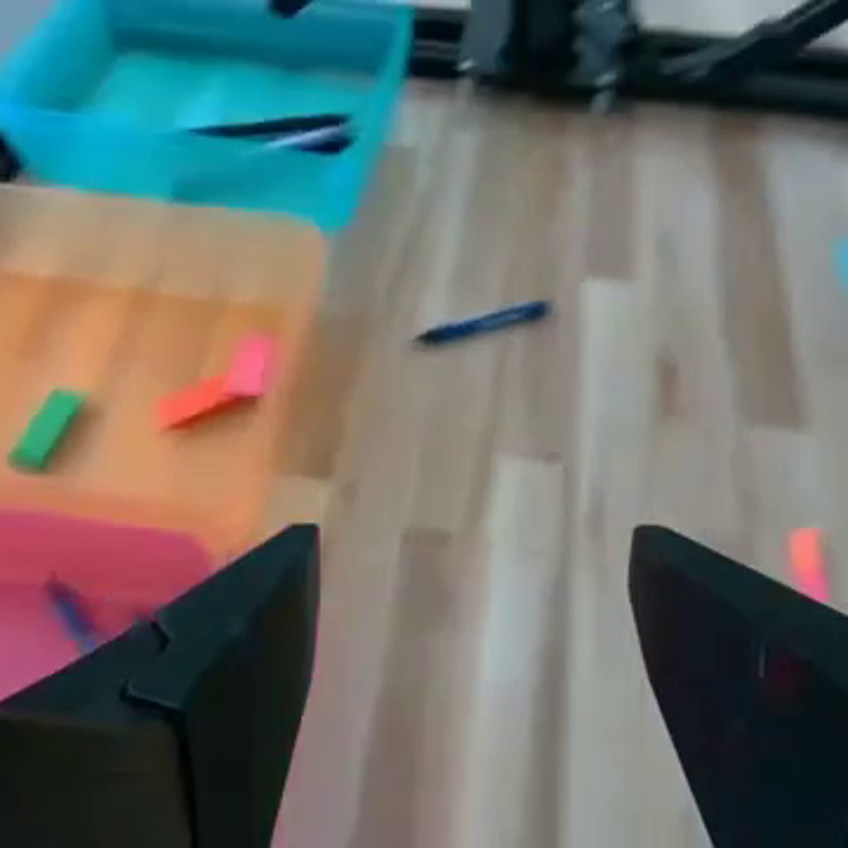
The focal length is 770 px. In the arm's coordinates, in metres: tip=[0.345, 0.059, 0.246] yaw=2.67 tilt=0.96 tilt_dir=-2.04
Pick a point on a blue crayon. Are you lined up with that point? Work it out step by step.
Blue crayon: pixel (533, 309)
Spot straight below the gripper: (446, 827)
Error right in the image ≈ 0.059 m
Error up in the image ≈ 0.286 m
Image right, in the arm's axes = (cos(yaw), sin(yaw)) = (cos(2.67), sin(2.67)) = (-0.891, 0.454)
Image up, in the arm's axes = (-sin(yaw), cos(yaw)) = (-0.454, -0.891)
Move = error right × image right + error up × image up = 0.059 × (-0.891, 0.454) + 0.286 × (-0.454, -0.891) = (-0.182, -0.228) m
Goal = tip + move = (0.345, 0.059) + (-0.182, -0.228) = (0.163, -0.169) m
Distance to move = √((-0.182)² + (-0.228)²) = 0.292 m
Lined up (within 0.02 m)? 0.292 ≥ 0.02, so no
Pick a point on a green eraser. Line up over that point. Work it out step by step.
Green eraser: pixel (41, 439)
Spot straight below the gripper: (446, 827)
Error right in the image ≈ -0.215 m
Error up in the image ≈ 0.184 m
Image right, in the arm's axes = (cos(yaw), sin(yaw)) = (cos(2.67), sin(2.67)) = (-0.891, 0.454)
Image up, in the arm's axes = (-sin(yaw), cos(yaw)) = (-0.454, -0.891)
Move = error right × image right + error up × image up = -0.215 × (-0.891, 0.454) + 0.184 × (-0.454, -0.891) = (0.108, -0.262) m
Goal = tip + move = (0.345, 0.059) + (0.108, -0.262) = (0.453, -0.203) m
Distance to move = √(0.108² + (-0.262)²) = 0.283 m
Lined up to begin with (within 0.02 m)? 0.283 ≥ 0.02, so no
